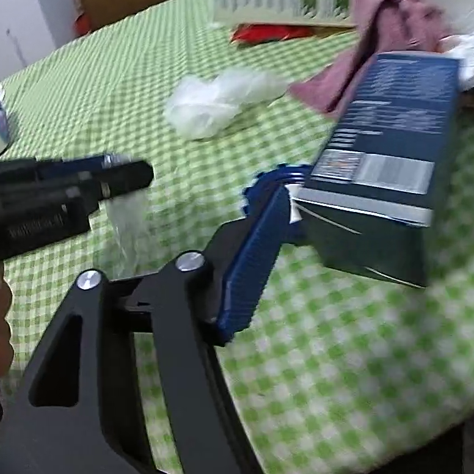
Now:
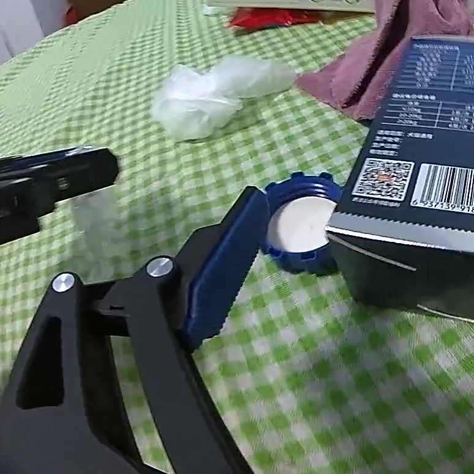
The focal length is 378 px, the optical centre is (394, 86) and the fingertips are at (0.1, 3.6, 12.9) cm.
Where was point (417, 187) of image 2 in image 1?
[363, 171]
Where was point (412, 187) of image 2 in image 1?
[358, 170]
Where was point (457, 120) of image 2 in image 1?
[403, 121]
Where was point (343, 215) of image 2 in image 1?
[307, 190]
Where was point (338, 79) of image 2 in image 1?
[323, 87]
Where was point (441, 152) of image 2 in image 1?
[386, 145]
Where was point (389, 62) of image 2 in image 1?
[361, 74]
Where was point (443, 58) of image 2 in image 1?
[400, 71]
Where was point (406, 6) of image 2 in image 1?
[377, 25]
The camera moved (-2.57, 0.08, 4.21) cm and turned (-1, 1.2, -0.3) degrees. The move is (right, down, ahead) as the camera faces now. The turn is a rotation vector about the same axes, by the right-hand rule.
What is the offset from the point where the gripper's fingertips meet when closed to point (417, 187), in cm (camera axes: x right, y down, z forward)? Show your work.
Match in image 1: (363, 171)
Lens distortion: small
Without the rotation = (363, 171) rotated by (1, -1.2, 0.3) degrees = (355, 164)
Shift in x = 355 - 417 = -62 px
Pixels from centre = 355 - 394 = -39 px
Depth = (focal length * move right - pixels from centre * move ahead) / shift = (378 * (-2.57) - (-39) * 4.21) / (-62) = (-971.46 - (-164.19)) / (-62) = -807.27 / (-62) = 13.0 cm
Right of the camera = (x - centre x) * depth / focal length = (417 - 394) * 13.0 / 378 = 0.8 cm
Down from the camera = (y - centre y) * depth / focal length = (187 - 86) * 13.0 / 378 = 3.5 cm
From the fingertips = (right, down, depth) - fingertips = (0.8, 3.5, 13.0) - (0.1, 3.6, 12.9) = (0.7, -0.1, 0.1) cm
Is that point where the fingertips would close? yes
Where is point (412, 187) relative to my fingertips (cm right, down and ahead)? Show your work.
Match in image 1: (358, 170)
Lens distortion: small
Without the rotation = (358, 170) rotated by (1, -1.2, 0.3) degrees = (350, 163)
Shift in x = 350 - 412 = -62 px
Pixels from centre = 350 - 394 = -44 px
Depth = (focal length * move right - pixels from centre * move ahead) / shift = (378 * (-2.57) - (-44) * 4.21) / (-62) = (-971.46 - (-185.24)) / (-62) = -786.22 / (-62) = 12.7 cm
Right of the camera = (x - centre x) * depth / focal length = (412 - 394) * 12.7 / 378 = 0.6 cm
Down from the camera = (y - centre y) * depth / focal length = (187 - 86) * 12.7 / 378 = 3.4 cm
From the fingertips = (right, down, depth) - fingertips = (0.6, 3.4, 12.7) - (0.1, 3.6, 12.9) = (0.5, -0.2, -0.2) cm
Is that point where the fingertips would close? yes
